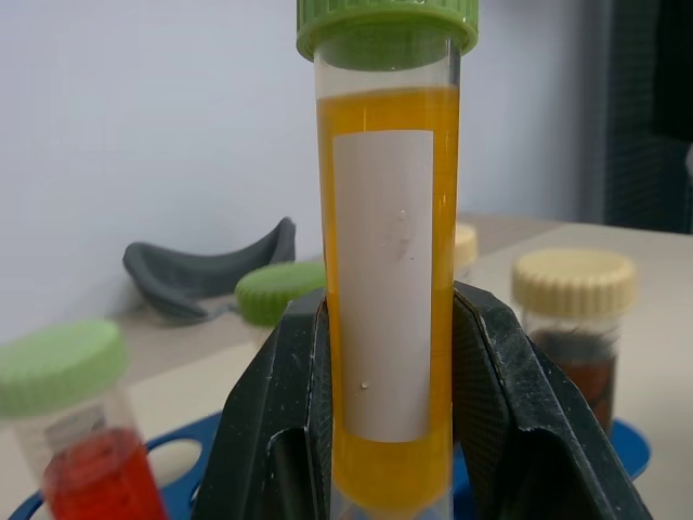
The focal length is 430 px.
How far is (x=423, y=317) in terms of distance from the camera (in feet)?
0.25

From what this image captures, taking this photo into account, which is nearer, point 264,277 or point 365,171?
point 365,171

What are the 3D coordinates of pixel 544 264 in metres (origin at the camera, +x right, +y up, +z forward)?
(0.065, -0.001, 0.140)

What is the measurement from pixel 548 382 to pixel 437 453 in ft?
0.12

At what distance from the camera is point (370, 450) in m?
0.08

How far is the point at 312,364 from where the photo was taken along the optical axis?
68mm

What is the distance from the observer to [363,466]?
0.09 meters

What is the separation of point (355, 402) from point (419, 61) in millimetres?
61

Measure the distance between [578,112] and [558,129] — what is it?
0.244 feet

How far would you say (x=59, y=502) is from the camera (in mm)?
125

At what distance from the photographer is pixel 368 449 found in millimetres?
83

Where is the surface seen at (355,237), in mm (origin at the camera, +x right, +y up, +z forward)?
(2, 4, 75)

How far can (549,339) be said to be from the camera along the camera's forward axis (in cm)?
13.5

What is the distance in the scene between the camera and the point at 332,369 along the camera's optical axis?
8.5 centimetres

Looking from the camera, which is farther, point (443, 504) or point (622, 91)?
point (622, 91)

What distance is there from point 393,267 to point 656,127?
90.5 cm

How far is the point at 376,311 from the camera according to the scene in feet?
0.25

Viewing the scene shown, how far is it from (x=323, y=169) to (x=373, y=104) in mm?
15

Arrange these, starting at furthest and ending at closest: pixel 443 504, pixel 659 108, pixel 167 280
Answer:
pixel 659 108 > pixel 167 280 > pixel 443 504

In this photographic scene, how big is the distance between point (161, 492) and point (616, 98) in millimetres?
1156

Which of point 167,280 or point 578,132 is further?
point 578,132

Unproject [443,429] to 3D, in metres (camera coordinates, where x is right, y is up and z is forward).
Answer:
(0.020, -0.034, 0.086)

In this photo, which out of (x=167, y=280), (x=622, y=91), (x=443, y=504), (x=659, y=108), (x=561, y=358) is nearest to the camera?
(x=443, y=504)
